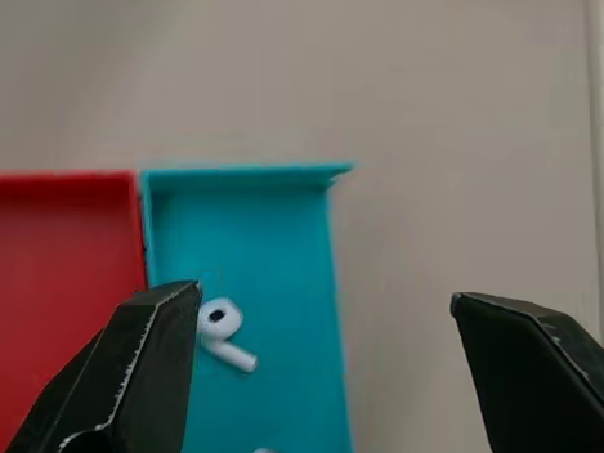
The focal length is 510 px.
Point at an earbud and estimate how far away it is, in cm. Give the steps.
Position in the image: (219, 317)
Opposite edges: (212, 300), (234, 366)
Size in the image = sqrt((234 - 212)**2 + (366 - 300)**2) = 70 px
Real size ~ 2.4 cm
Distance = focal length * real size / size in the image = 510 * 2.4 / 70 = 17.5 cm
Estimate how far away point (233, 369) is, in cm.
17.4
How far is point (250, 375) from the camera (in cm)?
17.6
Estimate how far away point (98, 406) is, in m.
0.061
